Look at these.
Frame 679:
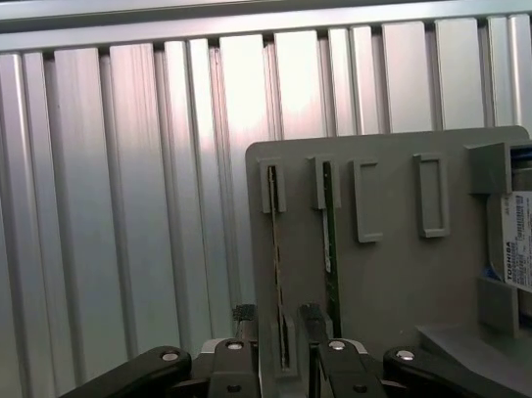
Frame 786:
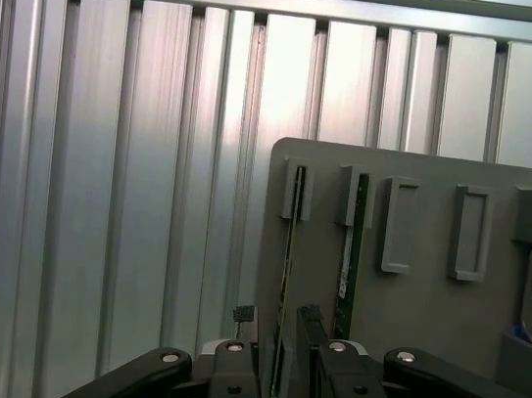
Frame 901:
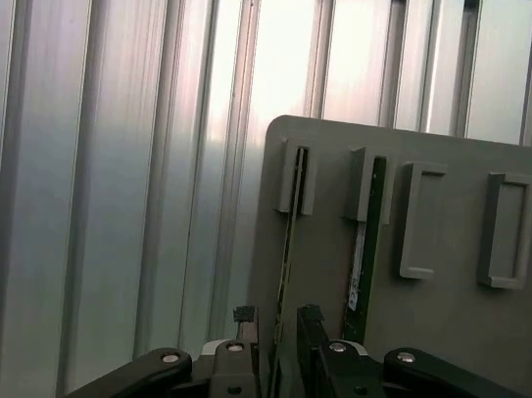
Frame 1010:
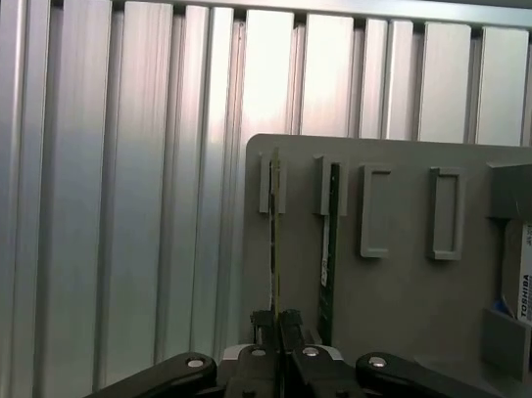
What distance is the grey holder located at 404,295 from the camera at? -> 25 centimetres
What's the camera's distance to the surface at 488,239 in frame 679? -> 27 centimetres
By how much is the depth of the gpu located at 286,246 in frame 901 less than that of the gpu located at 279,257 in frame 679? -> 8 centimetres
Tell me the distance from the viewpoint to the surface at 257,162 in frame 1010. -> 25 centimetres
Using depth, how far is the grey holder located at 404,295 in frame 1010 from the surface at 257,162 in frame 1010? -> 13 centimetres
